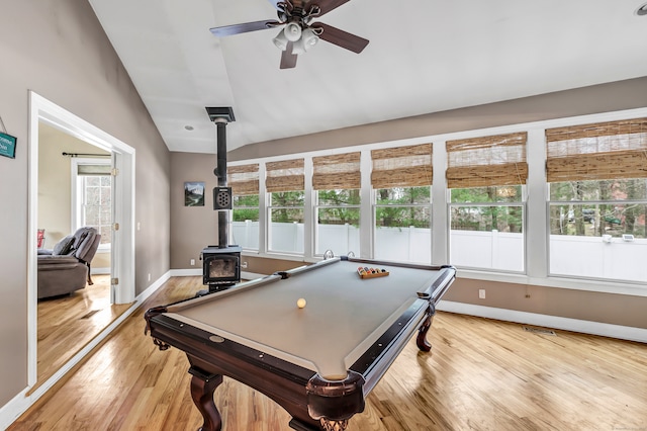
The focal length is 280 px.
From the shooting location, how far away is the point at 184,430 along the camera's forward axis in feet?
5.49

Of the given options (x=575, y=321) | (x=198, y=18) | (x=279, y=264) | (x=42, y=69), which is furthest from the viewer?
(x=279, y=264)

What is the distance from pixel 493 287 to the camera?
3.46 m

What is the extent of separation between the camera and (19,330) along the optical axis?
188 centimetres

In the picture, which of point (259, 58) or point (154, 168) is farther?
point (154, 168)

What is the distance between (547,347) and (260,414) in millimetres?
2777

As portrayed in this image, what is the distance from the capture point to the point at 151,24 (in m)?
2.99

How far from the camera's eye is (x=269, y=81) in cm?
364

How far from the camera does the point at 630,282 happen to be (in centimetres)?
293

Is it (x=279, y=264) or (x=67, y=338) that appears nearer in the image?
(x=67, y=338)

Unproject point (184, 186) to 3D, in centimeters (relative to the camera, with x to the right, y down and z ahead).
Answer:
(-279, -58, 554)

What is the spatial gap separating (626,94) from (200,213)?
21.0ft

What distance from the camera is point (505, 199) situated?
3.46 m

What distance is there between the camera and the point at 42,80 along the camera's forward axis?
212cm

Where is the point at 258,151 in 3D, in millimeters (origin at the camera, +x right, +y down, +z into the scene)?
(-1253, -1234, 5312)

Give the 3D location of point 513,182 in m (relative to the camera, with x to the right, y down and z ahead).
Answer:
(2.31, -0.40, 3.36)

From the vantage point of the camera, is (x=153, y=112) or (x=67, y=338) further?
(x=153, y=112)

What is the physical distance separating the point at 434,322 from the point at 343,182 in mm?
2382

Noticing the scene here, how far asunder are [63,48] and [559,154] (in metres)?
5.06

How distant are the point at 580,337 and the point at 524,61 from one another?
9.68 ft

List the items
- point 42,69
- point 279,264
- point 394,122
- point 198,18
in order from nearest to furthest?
point 42,69 < point 198,18 < point 394,122 < point 279,264

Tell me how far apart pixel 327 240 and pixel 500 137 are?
9.46ft

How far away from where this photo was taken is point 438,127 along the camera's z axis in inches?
148
